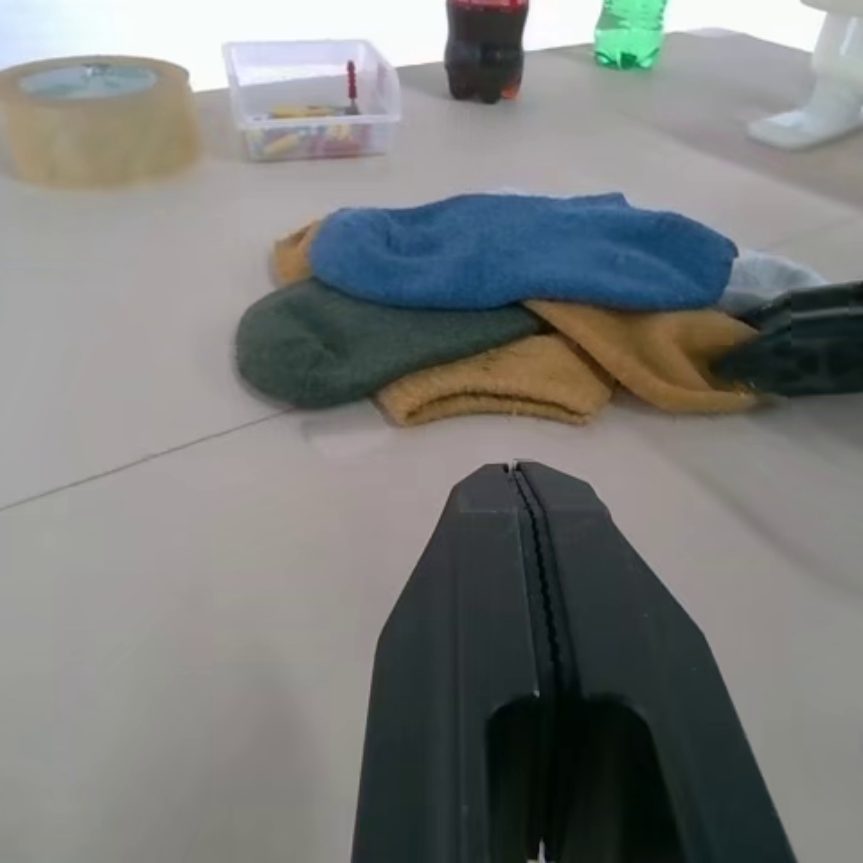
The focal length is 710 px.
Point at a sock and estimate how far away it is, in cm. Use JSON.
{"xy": [540, 376], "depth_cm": 26.1}
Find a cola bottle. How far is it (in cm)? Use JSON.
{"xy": [484, 45], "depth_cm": 52.5}
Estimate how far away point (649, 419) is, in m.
0.258
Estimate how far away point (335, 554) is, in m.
0.206
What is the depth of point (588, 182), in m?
0.436
